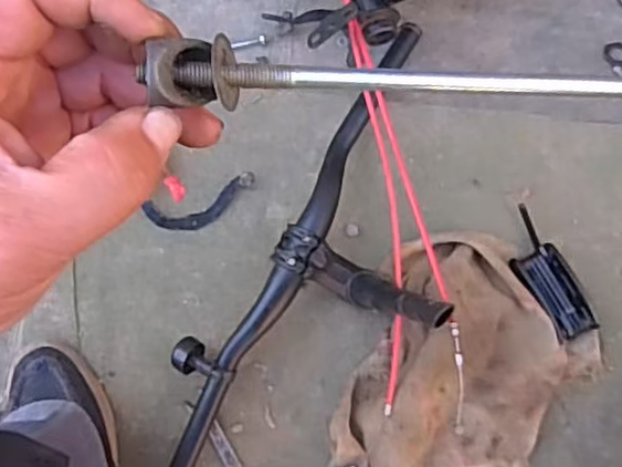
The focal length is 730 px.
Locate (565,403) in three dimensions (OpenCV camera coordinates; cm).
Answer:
(22.9, 15.0, 73.3)

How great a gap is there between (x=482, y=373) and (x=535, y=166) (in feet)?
0.69

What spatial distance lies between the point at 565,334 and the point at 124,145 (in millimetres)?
603

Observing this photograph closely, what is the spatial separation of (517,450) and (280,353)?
23.1 centimetres

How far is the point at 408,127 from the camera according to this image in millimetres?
761

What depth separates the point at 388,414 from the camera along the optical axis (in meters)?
0.71

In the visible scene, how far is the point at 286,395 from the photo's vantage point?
2.446ft

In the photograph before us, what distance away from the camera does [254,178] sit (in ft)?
2.47

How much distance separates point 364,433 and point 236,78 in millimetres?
567

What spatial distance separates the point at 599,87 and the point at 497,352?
0.49 m

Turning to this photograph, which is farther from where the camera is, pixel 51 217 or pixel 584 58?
pixel 584 58

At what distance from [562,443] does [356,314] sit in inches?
8.43

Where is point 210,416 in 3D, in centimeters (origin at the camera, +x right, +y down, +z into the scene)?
(-9.8, 17.1, 71.6)

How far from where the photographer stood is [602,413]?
738 millimetres

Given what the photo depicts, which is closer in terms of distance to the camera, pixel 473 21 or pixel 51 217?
pixel 51 217

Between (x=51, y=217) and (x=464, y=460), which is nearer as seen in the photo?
(x=51, y=217)

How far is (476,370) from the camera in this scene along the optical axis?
28.43 inches

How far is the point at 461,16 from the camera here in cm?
76.9

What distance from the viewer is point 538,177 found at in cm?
76.4

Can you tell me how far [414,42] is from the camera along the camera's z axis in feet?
2.50

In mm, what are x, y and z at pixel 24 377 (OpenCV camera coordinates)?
(-281, 140, 711)
